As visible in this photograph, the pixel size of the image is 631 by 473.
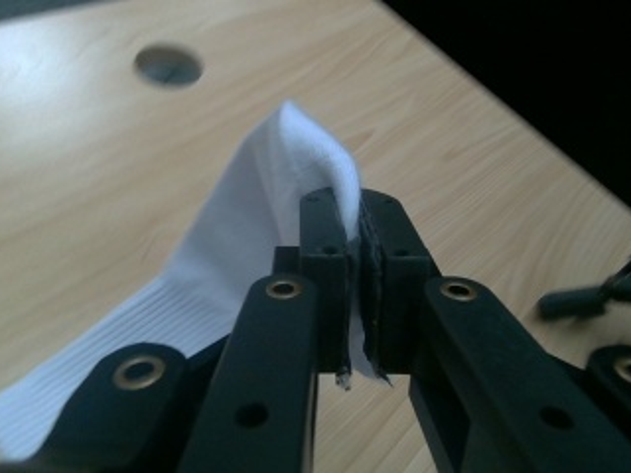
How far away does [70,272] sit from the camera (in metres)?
0.218

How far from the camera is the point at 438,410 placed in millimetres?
77

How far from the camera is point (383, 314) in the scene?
85 millimetres

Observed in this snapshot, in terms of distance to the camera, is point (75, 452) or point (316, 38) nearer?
point (75, 452)

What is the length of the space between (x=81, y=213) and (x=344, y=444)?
185 mm

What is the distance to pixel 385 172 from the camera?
0.308m

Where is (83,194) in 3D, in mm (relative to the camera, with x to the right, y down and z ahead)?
(-131, -24, 241)

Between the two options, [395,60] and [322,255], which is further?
[395,60]

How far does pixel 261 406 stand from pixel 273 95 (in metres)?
0.295

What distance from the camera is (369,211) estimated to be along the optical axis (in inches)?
3.95

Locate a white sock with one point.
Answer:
(235, 245)

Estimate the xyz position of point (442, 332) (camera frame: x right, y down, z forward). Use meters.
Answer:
(0.021, 0.015, 0.069)

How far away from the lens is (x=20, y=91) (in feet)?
0.866

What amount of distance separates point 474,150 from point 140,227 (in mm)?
258

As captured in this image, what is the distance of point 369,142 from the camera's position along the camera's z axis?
1.048ft

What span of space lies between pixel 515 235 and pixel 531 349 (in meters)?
0.274

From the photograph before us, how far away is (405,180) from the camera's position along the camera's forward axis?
0.309 metres
